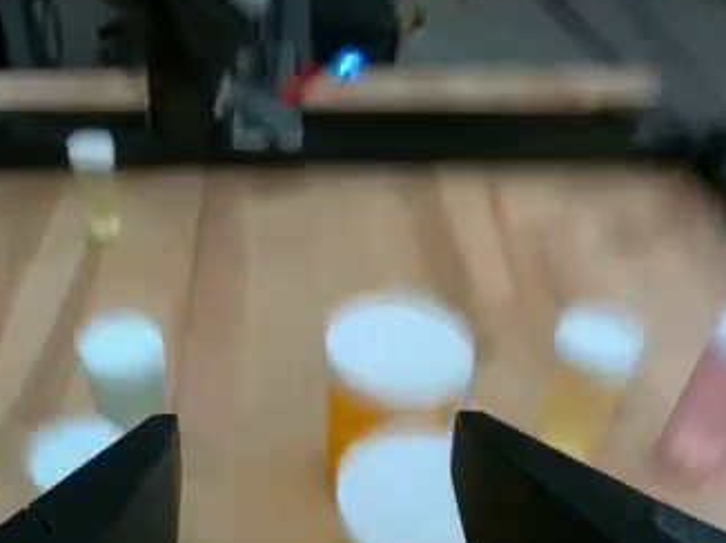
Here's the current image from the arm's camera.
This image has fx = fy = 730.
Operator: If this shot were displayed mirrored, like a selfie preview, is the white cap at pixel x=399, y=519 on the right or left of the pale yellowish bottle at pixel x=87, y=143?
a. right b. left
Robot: b
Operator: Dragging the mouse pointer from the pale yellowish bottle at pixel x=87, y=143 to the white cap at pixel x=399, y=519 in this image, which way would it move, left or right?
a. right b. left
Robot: a
